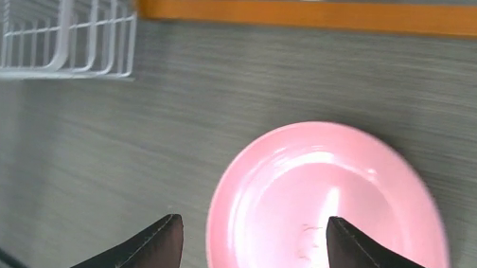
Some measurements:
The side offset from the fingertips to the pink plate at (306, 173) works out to 4.1 cm right.
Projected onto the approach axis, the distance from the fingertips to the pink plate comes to 11.9 cm.
